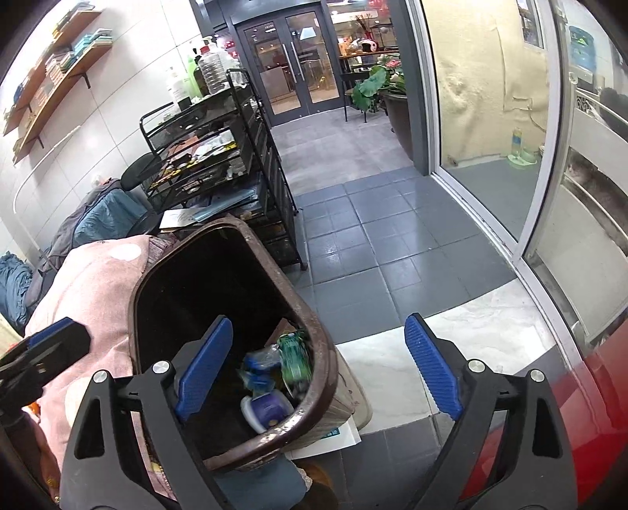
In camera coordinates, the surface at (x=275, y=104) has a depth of 3601 mm.
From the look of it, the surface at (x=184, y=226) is 674 mm from the camera.
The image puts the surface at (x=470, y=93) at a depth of 968 mm.
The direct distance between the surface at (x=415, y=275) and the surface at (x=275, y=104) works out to 3953 mm.
